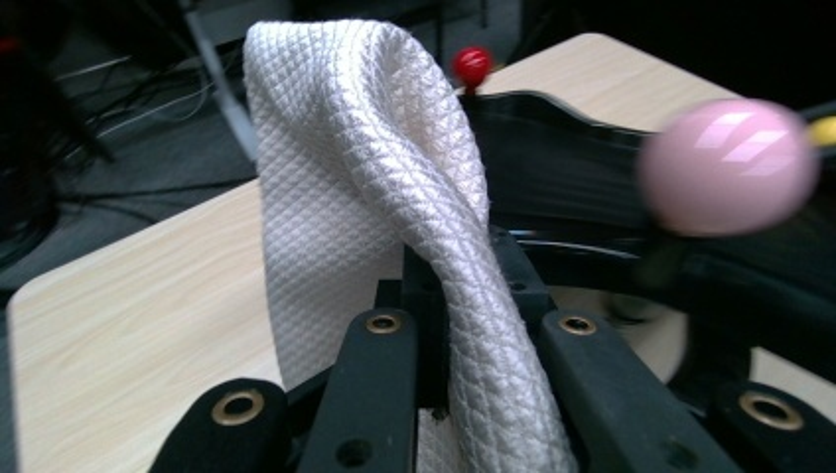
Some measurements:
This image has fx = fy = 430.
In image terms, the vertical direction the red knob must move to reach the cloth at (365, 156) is down.
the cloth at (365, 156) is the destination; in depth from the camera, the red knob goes closer
